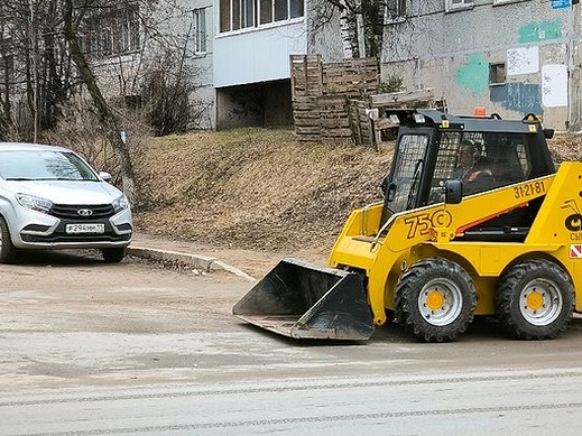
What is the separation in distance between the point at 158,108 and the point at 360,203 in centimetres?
1873

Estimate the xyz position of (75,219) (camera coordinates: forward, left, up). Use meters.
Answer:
(18.79, 3.18, -0.02)

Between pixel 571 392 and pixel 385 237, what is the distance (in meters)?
3.37

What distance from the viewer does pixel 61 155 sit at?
2044cm

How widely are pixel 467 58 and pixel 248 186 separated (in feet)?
21.6

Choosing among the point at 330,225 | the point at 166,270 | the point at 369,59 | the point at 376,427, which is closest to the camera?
the point at 376,427

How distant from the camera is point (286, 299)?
13.5 meters

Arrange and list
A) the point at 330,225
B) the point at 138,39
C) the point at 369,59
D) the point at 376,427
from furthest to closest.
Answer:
the point at 138,39, the point at 369,59, the point at 330,225, the point at 376,427

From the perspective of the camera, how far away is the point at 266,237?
2325 cm

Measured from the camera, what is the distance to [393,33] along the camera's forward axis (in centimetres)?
3364

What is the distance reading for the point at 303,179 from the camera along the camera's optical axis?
26.8 m

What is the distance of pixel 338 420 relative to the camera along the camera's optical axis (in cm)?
807

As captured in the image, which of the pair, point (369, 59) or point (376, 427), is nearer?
point (376, 427)

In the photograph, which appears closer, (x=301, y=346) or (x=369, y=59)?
(x=301, y=346)

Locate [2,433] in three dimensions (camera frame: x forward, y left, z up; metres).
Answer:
(7.68, 1.73, -1.29)

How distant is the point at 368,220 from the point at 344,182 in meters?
11.8

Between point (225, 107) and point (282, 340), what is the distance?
30.9 metres

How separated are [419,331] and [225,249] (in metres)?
10.1

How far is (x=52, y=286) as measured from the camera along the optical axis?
16.5 m

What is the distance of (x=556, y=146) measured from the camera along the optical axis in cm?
2505

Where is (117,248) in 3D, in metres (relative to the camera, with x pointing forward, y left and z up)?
(19.48, 2.66, -0.46)

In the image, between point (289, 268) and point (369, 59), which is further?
point (369, 59)

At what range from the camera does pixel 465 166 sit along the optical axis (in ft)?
41.3
